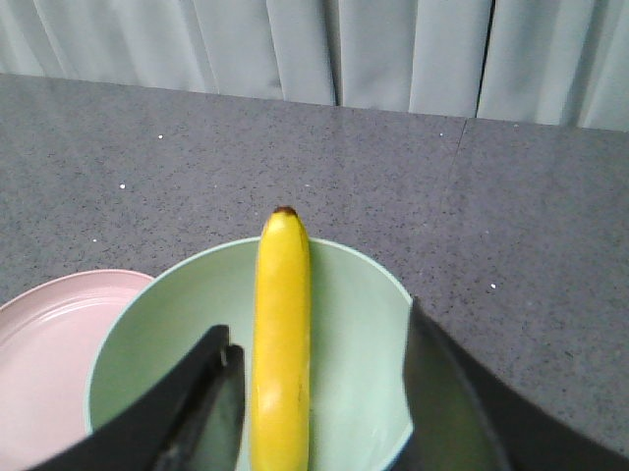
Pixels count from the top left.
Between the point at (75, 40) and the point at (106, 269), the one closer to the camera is the point at (106, 269).
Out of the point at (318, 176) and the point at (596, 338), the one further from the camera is the point at (318, 176).
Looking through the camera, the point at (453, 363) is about 8.8 cm away.
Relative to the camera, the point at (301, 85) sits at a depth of 71.8 cm.
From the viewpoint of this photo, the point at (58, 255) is 51.8 cm away.
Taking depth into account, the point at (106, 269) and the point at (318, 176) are 26.2 cm apart.
